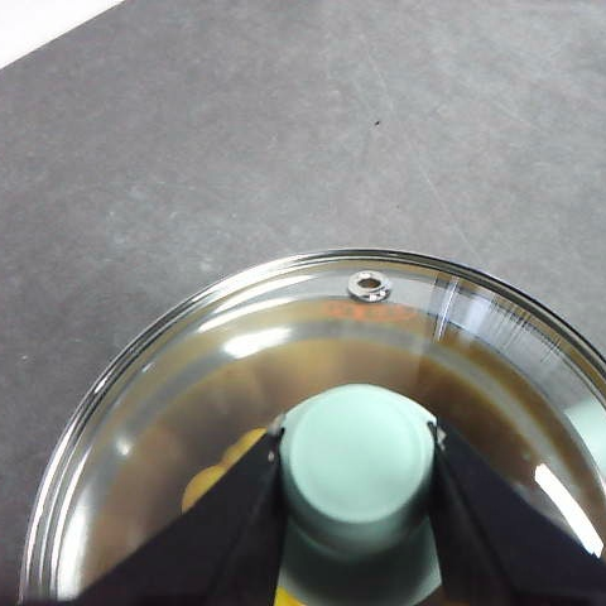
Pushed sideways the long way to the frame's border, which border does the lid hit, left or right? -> Left
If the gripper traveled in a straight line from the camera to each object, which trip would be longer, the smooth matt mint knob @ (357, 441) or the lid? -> The lid
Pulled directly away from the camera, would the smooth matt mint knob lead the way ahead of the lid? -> No
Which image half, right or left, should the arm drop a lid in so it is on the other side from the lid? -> Left
